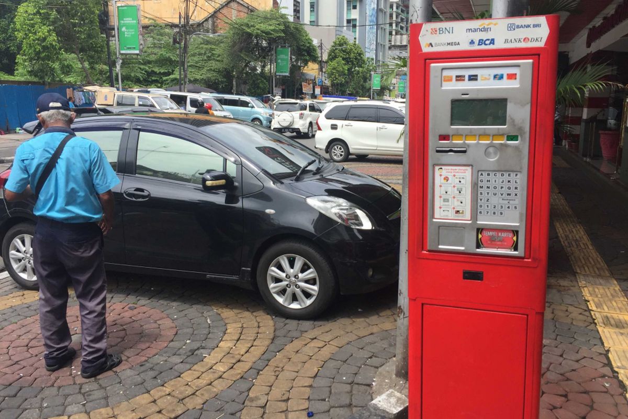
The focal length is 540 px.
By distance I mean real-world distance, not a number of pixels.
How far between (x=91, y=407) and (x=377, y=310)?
2.35 metres

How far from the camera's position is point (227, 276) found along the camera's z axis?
182 inches

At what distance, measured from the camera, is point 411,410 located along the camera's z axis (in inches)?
107

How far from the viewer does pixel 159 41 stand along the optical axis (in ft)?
139

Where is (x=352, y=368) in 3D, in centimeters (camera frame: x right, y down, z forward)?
(26, 107, 364)

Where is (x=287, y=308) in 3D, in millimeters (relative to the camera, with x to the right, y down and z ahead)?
(-223, 819, 4473)

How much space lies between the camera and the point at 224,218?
4574mm

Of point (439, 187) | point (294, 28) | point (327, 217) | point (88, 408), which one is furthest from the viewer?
point (294, 28)

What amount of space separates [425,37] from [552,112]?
2.03 ft

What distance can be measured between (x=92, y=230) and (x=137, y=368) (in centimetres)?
100

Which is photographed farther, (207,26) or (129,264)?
(207,26)

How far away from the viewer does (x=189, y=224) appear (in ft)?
15.3

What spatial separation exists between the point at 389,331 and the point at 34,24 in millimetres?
31913

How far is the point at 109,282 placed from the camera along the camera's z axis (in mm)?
5535

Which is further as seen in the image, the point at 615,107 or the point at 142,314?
the point at 615,107

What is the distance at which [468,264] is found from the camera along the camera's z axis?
2.45m

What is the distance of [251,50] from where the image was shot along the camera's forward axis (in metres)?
44.1

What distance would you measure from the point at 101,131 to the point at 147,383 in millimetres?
2693

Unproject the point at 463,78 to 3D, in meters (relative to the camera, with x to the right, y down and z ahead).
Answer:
(0.64, -0.56, 2.30)

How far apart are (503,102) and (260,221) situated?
8.44 feet

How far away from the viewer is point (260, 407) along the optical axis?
3.28 metres

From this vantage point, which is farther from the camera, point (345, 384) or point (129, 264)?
point (129, 264)

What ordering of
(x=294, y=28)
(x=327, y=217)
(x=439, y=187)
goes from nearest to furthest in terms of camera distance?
1. (x=439, y=187)
2. (x=327, y=217)
3. (x=294, y=28)
